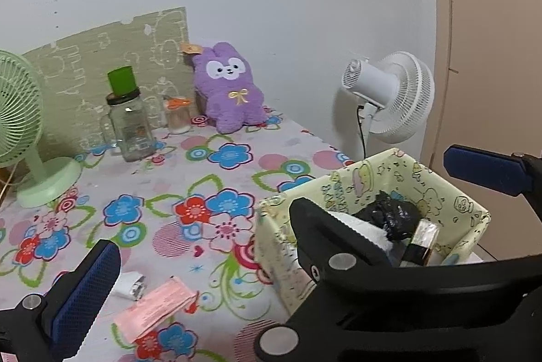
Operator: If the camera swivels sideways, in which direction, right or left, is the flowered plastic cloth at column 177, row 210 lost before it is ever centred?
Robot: right
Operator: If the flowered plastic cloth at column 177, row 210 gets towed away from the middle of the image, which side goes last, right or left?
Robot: right
